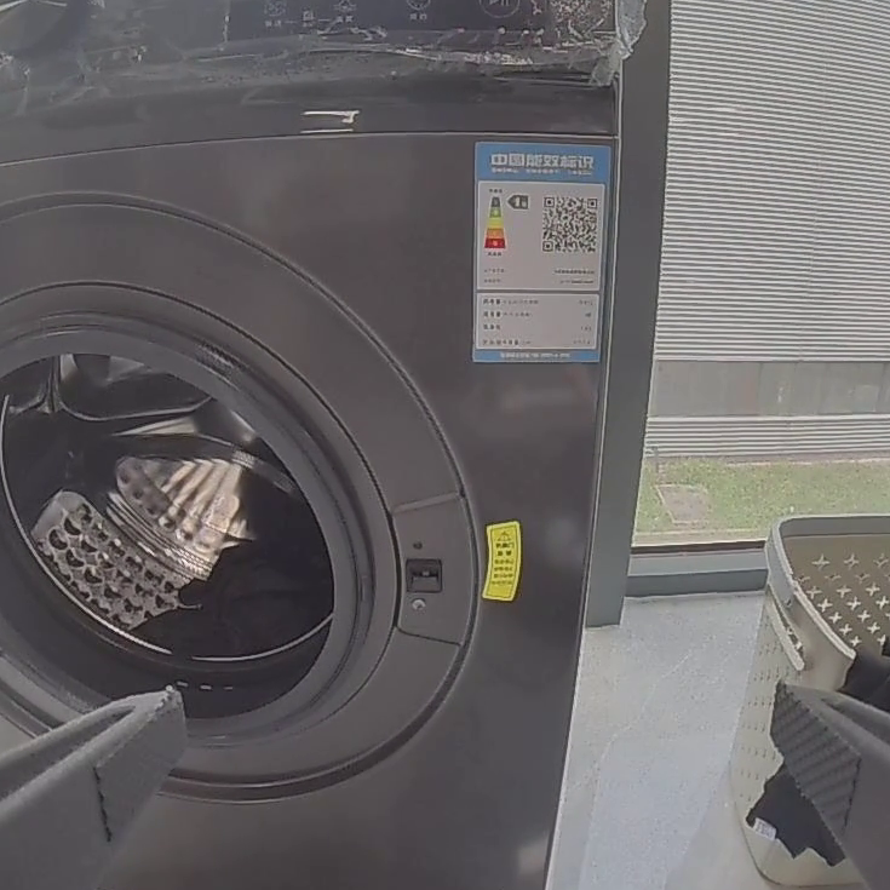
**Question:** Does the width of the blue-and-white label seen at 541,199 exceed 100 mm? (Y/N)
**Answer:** N

